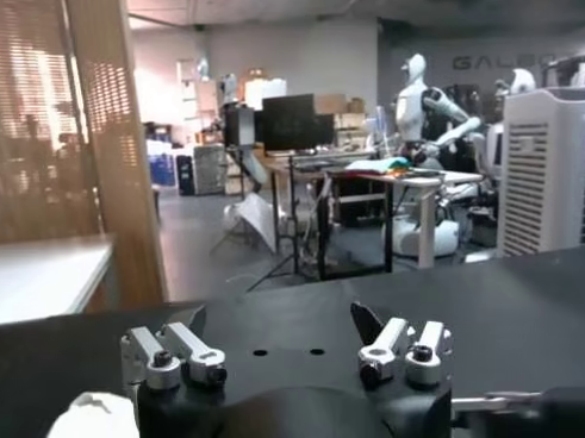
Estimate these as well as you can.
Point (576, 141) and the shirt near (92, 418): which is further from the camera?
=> point (576, 141)
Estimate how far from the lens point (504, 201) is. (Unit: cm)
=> 166.4 centimetres
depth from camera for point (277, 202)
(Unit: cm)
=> 359.1 centimetres
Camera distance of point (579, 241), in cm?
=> 135.4 centimetres
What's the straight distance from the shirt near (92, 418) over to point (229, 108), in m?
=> 3.018 metres
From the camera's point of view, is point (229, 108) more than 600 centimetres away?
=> no
